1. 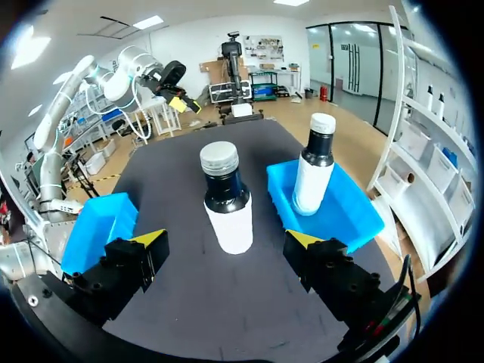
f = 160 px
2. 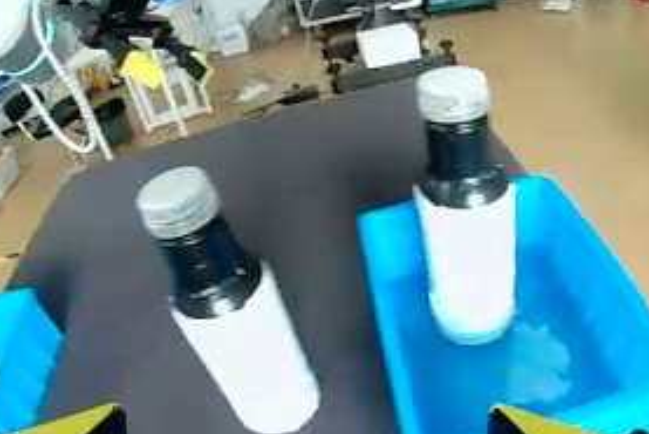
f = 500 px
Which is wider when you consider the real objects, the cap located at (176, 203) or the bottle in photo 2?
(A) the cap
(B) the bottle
(B)
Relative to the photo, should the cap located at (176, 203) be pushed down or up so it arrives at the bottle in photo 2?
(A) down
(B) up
(A)
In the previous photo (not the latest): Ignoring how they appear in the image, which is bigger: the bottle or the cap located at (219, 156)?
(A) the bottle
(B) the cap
(A)
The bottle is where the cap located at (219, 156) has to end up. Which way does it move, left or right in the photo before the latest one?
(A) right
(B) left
(A)
